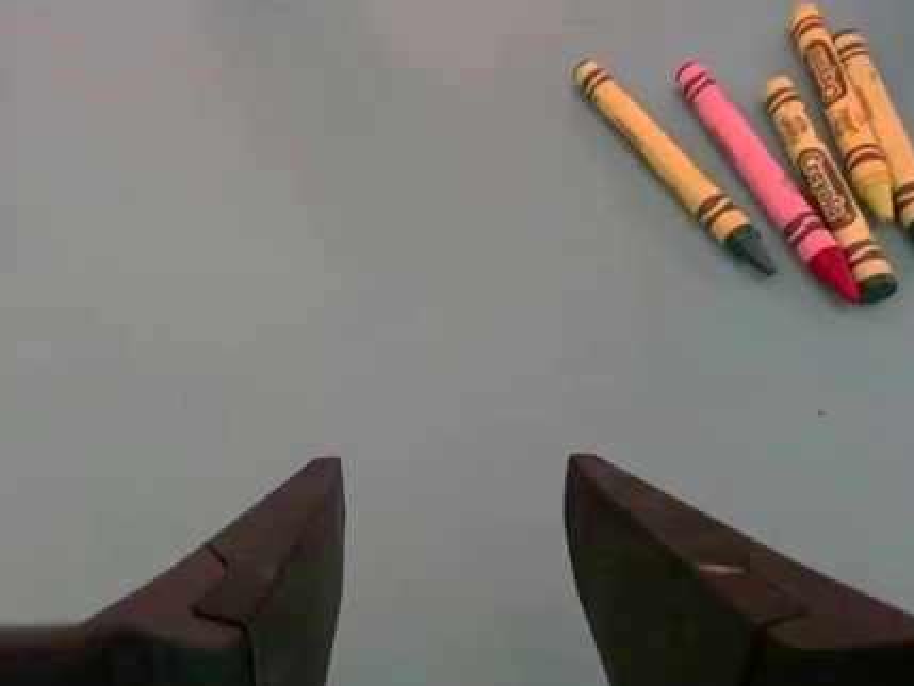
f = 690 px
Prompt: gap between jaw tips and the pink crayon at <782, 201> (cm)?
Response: 13.3 cm

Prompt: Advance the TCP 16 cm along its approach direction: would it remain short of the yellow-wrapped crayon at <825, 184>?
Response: No

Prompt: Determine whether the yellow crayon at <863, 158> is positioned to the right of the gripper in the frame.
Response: Yes

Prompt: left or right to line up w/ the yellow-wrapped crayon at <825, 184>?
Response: Right

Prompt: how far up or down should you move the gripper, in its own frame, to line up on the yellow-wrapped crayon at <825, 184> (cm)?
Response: 4.0 cm up

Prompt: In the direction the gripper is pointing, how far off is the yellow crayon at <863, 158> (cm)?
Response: 9.9 cm

